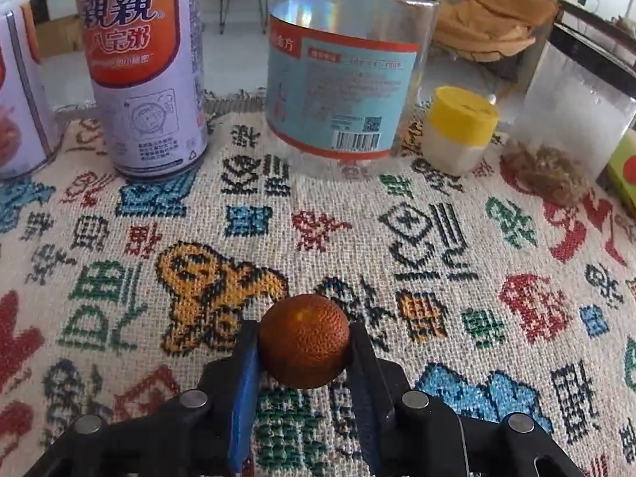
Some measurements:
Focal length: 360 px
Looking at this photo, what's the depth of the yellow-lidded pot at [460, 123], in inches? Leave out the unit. 7.6
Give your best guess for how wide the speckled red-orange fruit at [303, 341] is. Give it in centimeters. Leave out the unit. 2.8
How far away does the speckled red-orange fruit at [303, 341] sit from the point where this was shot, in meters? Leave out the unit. 0.104
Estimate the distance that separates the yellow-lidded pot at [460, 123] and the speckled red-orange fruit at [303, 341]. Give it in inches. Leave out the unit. 6.6
